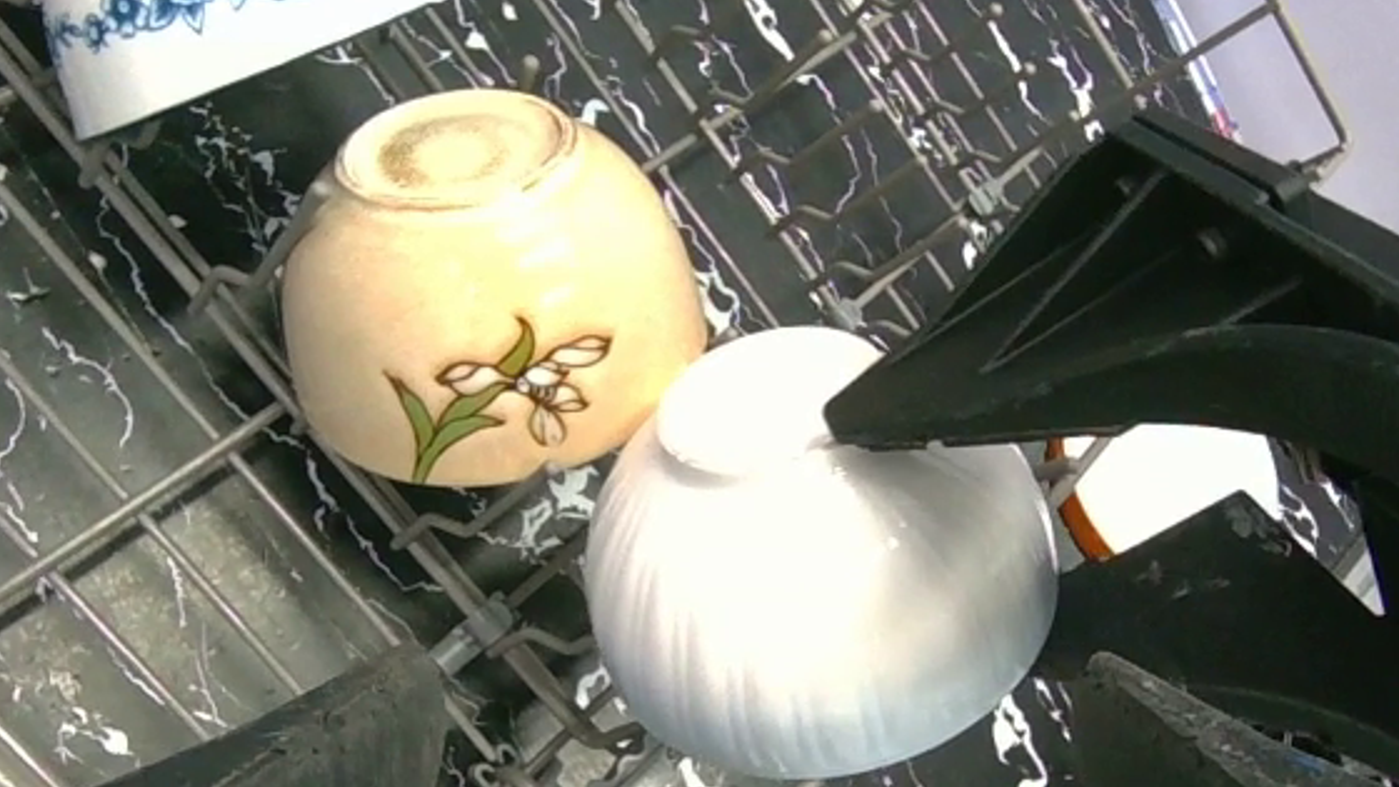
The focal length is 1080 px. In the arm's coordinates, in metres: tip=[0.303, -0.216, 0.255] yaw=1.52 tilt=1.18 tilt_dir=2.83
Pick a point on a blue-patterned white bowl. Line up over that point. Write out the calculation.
Blue-patterned white bowl: at (183, 8)
Where the gripper would land: (362, 734)
Offset right in the image ≈ -0.079 m
Offset up in the image ≈ 0.149 m
Image right, in the arm's axes = (cos(yaw), sin(yaw)) = (cos(1.52), sin(1.52)) = (0.051, 0.999)
Image up, in the arm's axes = (-sin(yaw), cos(yaw)) = (-0.999, 0.051)
Move = offset right * image right + offset up * image up = -0.079 * (0.051, 0.999) + 0.149 * (-0.999, 0.051) = (-0.153, -0.071) m
New position = tip + move = (0.303, -0.216) + (-0.153, -0.071) = (0.150, -0.287) m
Length of the move = sqrt((-0.153)^2 + (-0.071)^2) = 0.169 m
Lined up before the move (within 0.02 m)? 0.169 >= 0.02, so no
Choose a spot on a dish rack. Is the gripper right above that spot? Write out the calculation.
Dish rack: at (176, 565)
Where the gripper would land: (362, 734)
Offset right in the image ≈ -0.059 m
Offset up in the image ≈ 0.048 m
Image right, in the arm's axes = (cos(yaw), sin(yaw)) = (cos(1.52), sin(1.52)) = (0.051, 0.999)
Image up, in the arm's axes = (-sin(yaw), cos(yaw)) = (-0.999, 0.051)
Move = offset right * image right + offset up * image up = -0.059 * (0.051, 0.999) + 0.048 * (-0.999, 0.051) = (-0.051, -0.056) m
New position = tip + move = (0.303, -0.216) + (-0.051, -0.056) = (0.252, -0.272) m
Length of the move = sqrt((-0.051)^2 + (-0.056)^2) = 0.076 m
Lined up (within 0.02 m)? 0.076 >= 0.02, so no
